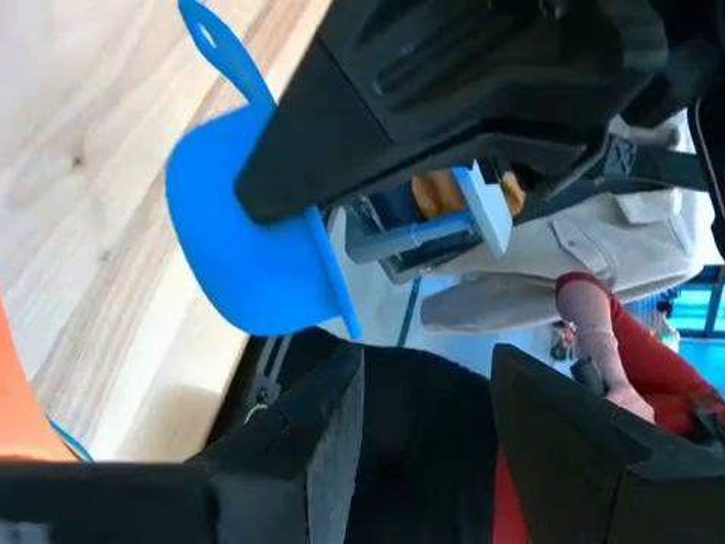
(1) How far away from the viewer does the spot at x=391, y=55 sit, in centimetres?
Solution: 10.5 cm
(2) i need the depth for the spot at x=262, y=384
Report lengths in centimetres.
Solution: 27.8 cm
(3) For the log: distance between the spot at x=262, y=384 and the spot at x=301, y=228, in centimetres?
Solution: 17.0 cm
